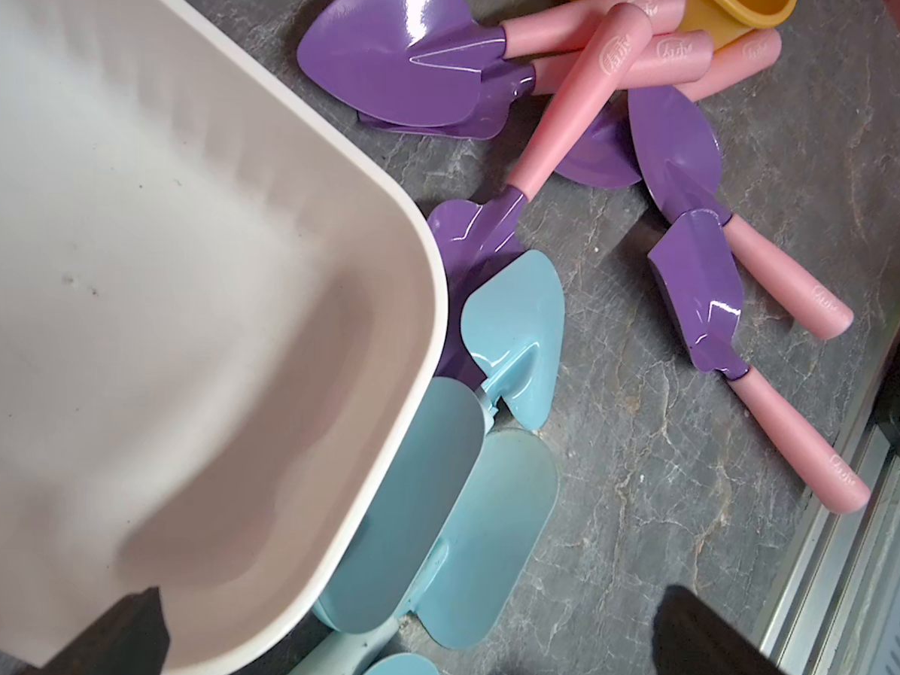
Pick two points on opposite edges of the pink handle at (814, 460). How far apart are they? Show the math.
Real span ≈ 10.3 cm
Opposite edges: (742, 377), (858, 509)
Apparent span = √((858 - 742)² + (509 - 377)²) = 176 px
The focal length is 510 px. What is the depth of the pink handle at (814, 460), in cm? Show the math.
Depth = focal length × real span / apparent span = 510 × 10.3 / 176 = 29.8 cm
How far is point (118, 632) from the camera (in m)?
0.082
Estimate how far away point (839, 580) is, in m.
0.341
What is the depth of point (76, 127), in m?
0.202
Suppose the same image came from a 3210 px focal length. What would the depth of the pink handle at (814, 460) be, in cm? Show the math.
Depth = focal length × real span / apparent span = 3210 × 10.3 / 176 = 187.9 cm
